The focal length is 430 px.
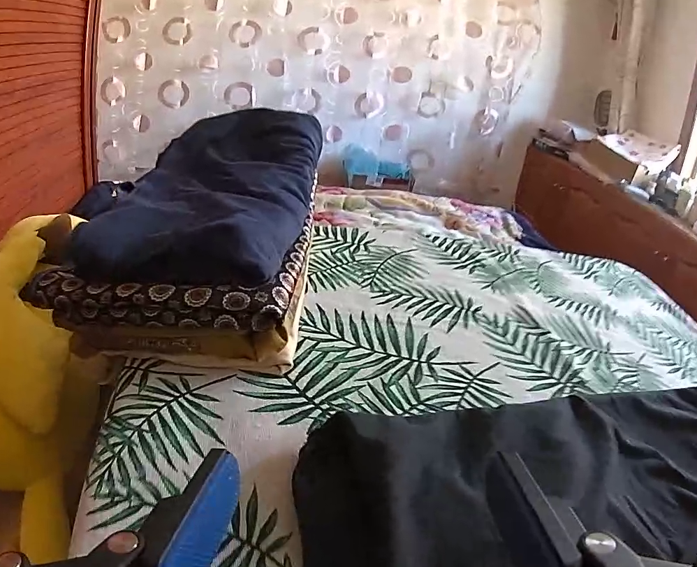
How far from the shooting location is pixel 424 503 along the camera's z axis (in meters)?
0.191

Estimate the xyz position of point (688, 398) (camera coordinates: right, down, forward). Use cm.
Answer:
(32.5, 9.5, 30.6)

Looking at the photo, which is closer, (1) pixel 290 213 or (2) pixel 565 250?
(1) pixel 290 213

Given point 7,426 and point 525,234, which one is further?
point 525,234

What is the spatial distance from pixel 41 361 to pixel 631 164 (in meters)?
2.168

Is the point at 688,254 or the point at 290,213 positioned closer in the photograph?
the point at 290,213

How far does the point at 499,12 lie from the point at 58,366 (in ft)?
7.858

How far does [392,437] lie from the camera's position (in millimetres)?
226

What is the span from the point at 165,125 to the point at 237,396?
2029 mm

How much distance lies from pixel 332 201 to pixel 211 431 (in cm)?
121.1

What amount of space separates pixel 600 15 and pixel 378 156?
5.447 ft

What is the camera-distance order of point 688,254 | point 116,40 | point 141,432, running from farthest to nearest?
point 116,40 → point 688,254 → point 141,432

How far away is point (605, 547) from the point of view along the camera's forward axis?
0.060 metres

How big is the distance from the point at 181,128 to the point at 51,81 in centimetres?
122.2

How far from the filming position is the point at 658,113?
1734 millimetres

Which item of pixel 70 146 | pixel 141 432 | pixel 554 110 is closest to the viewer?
pixel 141 432

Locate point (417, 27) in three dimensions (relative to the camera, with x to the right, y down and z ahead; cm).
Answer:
(32.5, -130.0, 187.8)

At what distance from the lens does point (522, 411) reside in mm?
261

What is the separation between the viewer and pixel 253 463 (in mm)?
224

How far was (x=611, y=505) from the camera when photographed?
19.8 centimetres

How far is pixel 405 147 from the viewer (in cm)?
218.8

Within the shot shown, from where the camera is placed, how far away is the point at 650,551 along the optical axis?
17.4 cm

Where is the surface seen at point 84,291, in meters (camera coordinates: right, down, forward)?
(-0.171, -0.001, 0.244)
